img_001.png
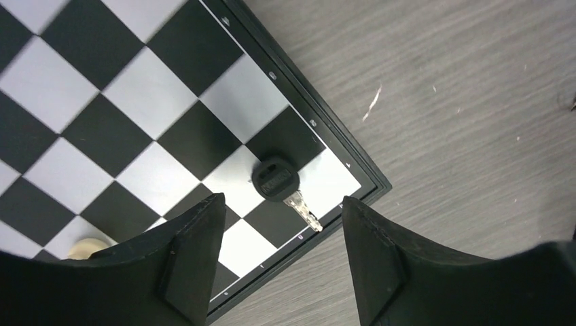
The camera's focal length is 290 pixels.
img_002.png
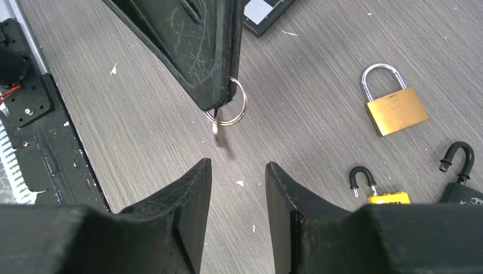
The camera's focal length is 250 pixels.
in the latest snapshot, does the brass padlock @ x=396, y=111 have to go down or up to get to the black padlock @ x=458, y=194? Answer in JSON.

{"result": "down"}

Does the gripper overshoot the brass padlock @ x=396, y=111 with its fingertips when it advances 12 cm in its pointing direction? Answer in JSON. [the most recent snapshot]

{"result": false}

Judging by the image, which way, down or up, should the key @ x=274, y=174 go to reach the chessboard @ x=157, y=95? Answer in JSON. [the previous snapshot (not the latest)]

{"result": "up"}

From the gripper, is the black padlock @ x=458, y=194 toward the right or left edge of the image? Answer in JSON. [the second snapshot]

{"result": "right"}

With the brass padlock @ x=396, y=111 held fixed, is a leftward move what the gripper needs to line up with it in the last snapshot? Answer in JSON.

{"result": false}

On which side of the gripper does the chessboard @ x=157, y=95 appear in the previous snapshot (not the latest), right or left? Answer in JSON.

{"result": "left"}

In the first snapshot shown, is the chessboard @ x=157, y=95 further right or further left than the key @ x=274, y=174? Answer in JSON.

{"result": "left"}

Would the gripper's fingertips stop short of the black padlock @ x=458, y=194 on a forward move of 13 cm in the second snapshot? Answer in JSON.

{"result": false}

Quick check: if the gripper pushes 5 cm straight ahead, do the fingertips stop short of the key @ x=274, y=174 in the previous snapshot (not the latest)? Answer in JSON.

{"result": false}

